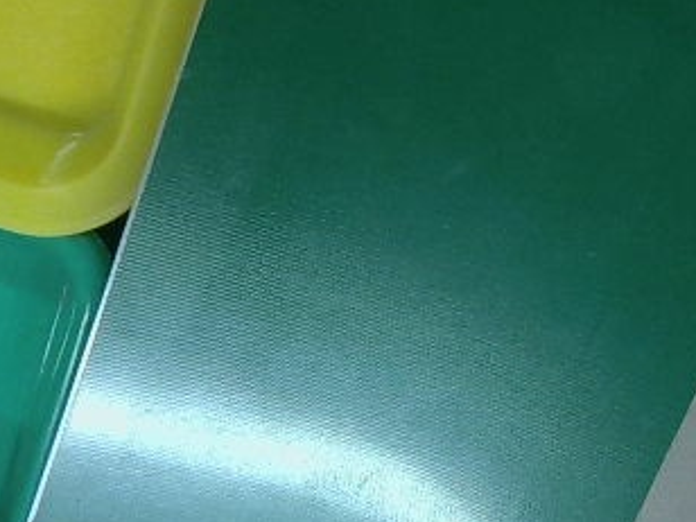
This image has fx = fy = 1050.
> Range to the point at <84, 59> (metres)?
The camera is 0.320 m from the point at <84, 59>.
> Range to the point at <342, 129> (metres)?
The camera is 0.254 m from the point at <342, 129>.
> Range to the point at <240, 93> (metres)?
The camera is 0.252 m from the point at <240, 93>.
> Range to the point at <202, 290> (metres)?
The camera is 0.264 m from the point at <202, 290>.
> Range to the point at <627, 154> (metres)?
The camera is 0.251 m from the point at <627, 154>.
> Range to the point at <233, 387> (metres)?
The camera is 0.270 m from the point at <233, 387>.
